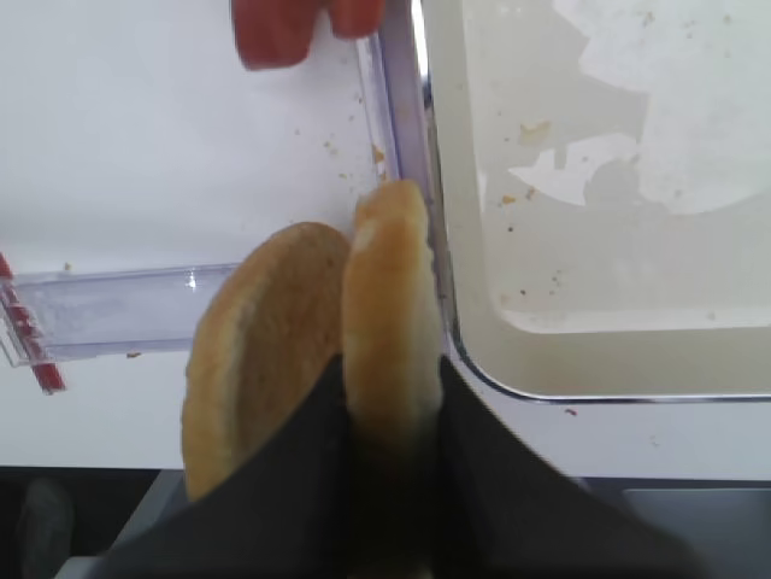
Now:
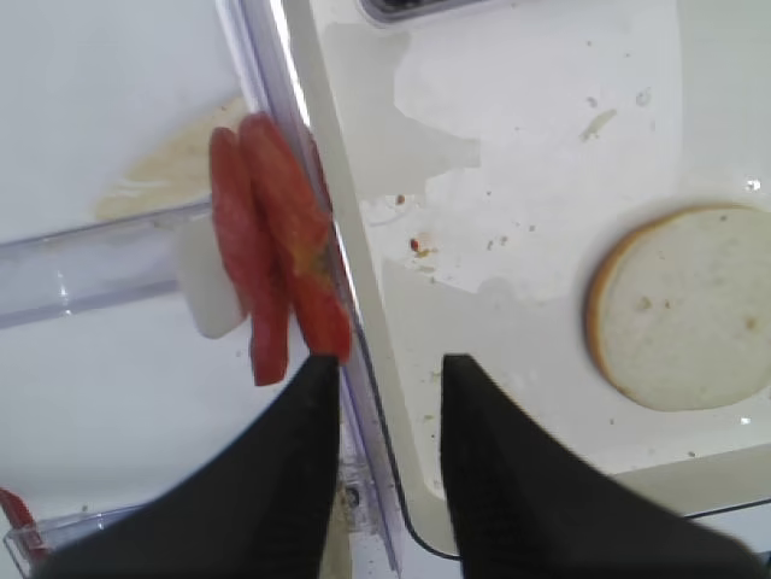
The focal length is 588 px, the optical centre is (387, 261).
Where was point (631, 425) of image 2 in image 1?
out of view
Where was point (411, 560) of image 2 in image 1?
hidden
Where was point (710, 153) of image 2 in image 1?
out of view
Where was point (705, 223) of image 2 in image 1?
out of view
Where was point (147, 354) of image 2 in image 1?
[134, 56]
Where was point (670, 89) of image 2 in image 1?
out of view
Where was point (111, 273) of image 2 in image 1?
out of view
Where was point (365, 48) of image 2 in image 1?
out of view
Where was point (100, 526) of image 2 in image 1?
[89, 293]
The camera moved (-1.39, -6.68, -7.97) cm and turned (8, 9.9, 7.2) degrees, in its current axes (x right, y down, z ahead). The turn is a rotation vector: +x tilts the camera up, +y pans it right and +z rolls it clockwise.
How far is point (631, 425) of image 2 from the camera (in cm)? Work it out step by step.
In image 1: out of view, so can't triangulate
Estimated depth ≈ 27.7 cm
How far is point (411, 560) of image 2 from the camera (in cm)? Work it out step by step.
In image 1: hidden, so can't triangulate
Estimated depth ≈ 30.2 cm
